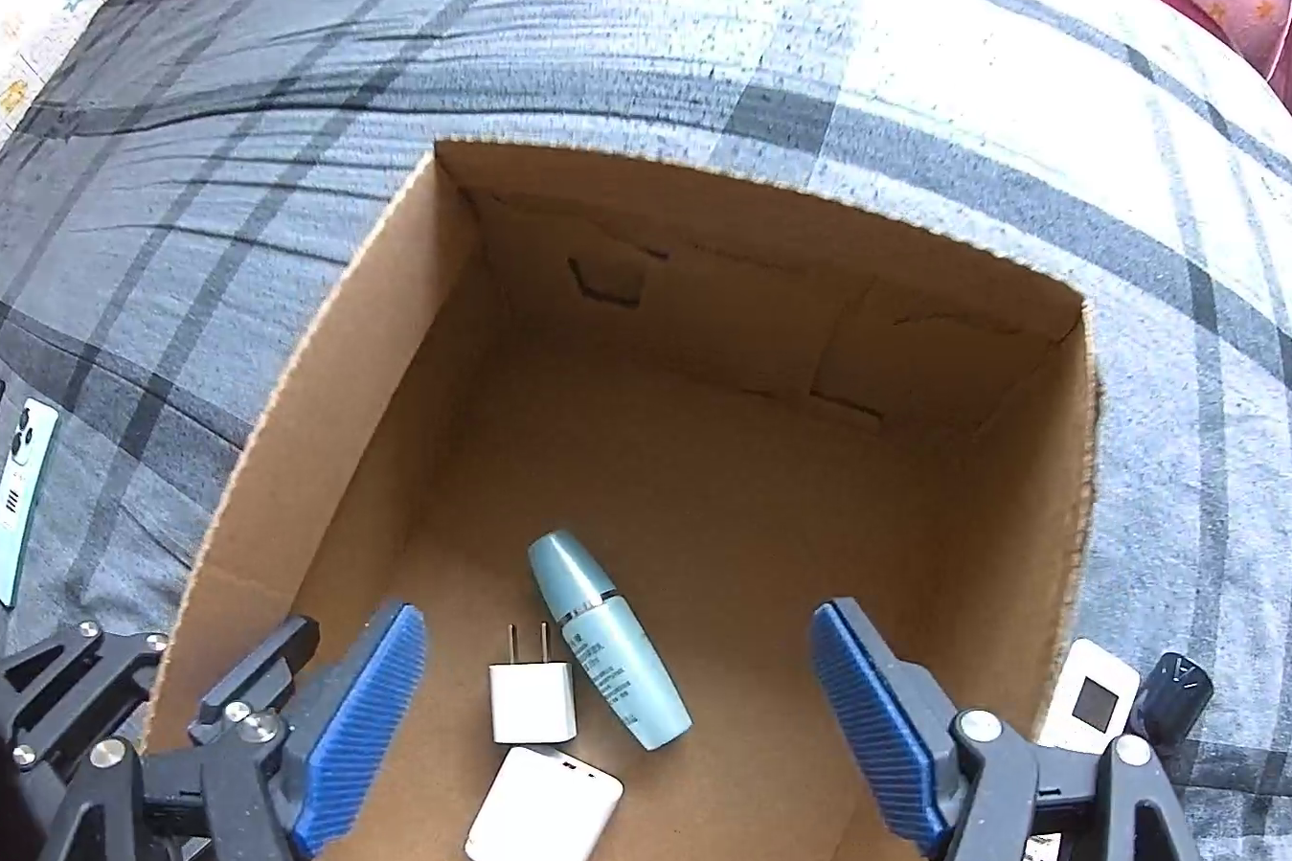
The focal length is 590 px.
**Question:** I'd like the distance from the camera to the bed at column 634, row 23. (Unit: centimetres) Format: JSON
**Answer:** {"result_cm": 34.7}

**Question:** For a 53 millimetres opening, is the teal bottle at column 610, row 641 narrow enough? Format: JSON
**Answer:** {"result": true}

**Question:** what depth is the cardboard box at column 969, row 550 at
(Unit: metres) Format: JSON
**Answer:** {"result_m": 0.178}

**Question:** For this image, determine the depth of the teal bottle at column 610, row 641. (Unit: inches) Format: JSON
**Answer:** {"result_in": 7.7}

